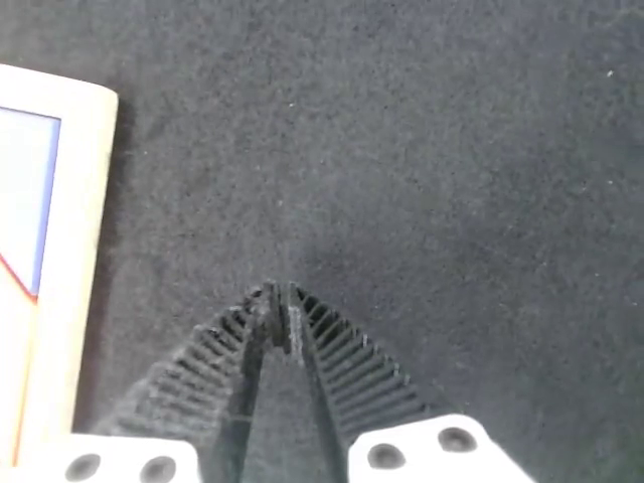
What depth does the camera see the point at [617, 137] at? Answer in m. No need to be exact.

0.13 m

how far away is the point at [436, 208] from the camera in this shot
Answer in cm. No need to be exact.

13 cm

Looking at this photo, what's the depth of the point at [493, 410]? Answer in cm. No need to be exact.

14 cm

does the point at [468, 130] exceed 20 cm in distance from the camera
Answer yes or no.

no

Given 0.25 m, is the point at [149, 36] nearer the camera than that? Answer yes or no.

yes

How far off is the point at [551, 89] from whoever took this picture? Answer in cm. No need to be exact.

13 cm

